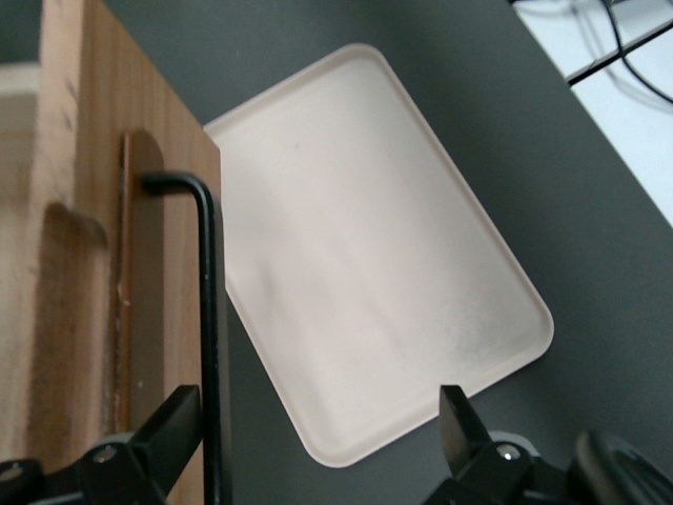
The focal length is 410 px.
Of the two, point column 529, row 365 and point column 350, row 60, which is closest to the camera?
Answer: point column 529, row 365
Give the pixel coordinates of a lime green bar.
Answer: This photo doesn't show any lime green bar.
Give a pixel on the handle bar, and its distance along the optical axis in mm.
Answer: column 207, row 316, 147 mm
